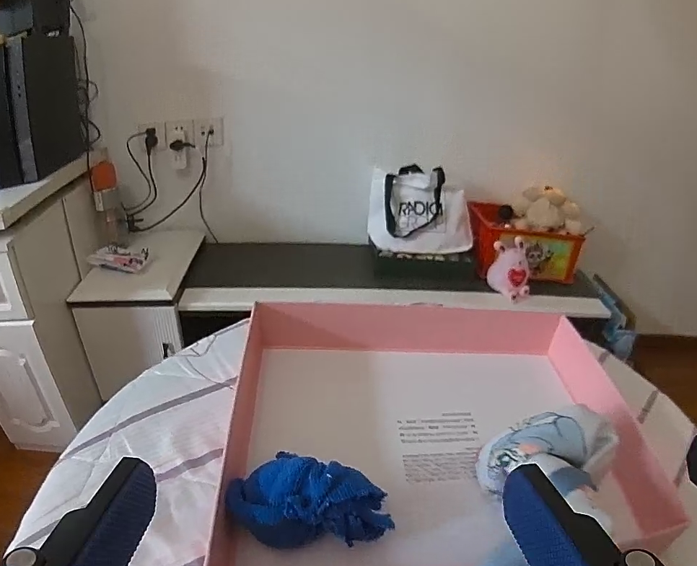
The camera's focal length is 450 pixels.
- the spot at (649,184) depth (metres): 1.24
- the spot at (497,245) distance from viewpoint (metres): 1.23
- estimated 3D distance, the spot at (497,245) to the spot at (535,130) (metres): 0.37
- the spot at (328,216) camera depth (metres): 1.37
